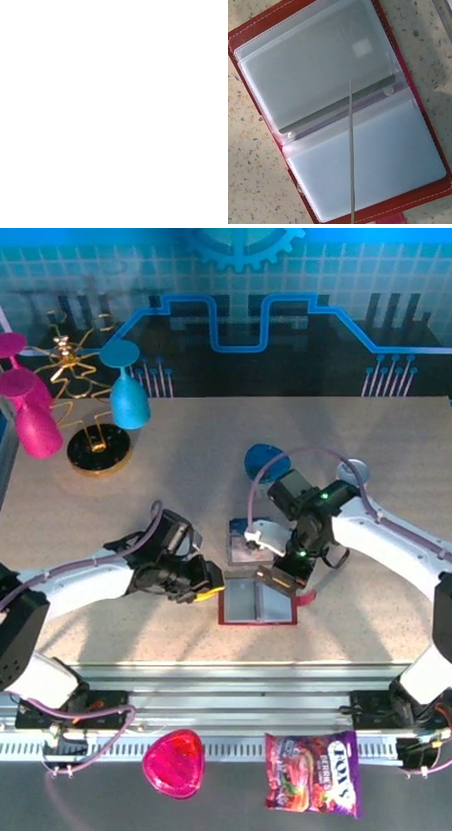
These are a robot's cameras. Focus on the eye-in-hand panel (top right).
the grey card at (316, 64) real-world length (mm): 93
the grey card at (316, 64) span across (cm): 5.5
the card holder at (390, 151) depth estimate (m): 0.171
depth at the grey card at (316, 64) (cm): 16.7
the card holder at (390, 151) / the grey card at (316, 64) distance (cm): 7.2
